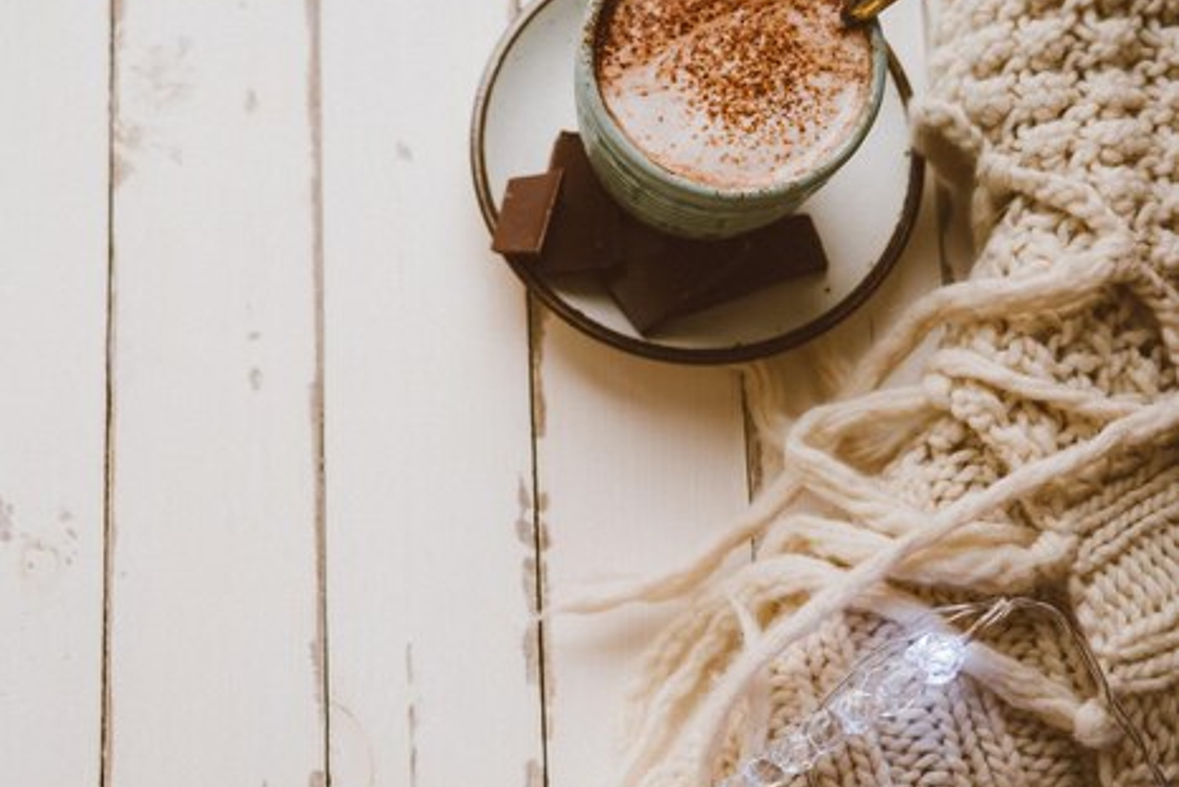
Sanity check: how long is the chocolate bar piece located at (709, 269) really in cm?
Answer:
7.1cm.
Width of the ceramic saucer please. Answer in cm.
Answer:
14.6cm.
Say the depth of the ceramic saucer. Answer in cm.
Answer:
72.7cm.
